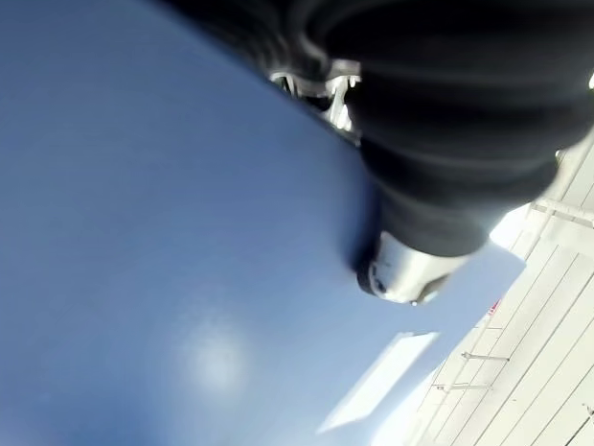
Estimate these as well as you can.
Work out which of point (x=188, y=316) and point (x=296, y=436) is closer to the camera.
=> point (x=188, y=316)
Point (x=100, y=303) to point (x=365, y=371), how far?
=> roughly 3.8 inches
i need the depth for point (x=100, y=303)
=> roughly 2.3 inches
